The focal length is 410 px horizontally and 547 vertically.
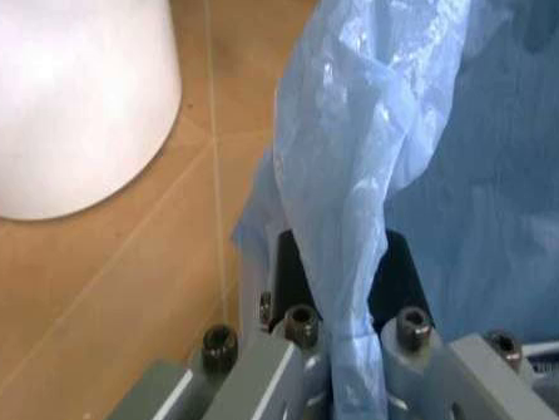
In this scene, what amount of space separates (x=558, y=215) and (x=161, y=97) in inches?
18.42

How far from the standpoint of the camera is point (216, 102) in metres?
0.636

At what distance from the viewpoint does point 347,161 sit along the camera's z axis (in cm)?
9.3

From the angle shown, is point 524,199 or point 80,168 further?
point 80,168

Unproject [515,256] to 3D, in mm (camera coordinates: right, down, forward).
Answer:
(125, 18, 206)

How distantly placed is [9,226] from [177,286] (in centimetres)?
23.2

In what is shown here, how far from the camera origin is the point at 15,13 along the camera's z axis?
36.8cm

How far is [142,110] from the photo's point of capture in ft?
1.697

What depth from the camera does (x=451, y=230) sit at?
0.217 meters

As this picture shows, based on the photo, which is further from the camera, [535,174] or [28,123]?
[28,123]

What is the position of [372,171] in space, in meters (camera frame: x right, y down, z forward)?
(0.021, -0.007, 0.091)

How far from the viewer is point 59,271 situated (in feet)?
1.655

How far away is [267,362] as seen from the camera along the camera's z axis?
3.10 inches

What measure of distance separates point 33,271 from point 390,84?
20.87 inches

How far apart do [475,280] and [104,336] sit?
15.97 inches

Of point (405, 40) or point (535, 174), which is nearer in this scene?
point (405, 40)

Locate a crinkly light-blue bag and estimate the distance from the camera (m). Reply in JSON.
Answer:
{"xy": [504, 143], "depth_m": 0.193}

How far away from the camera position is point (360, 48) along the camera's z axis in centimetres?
9.7
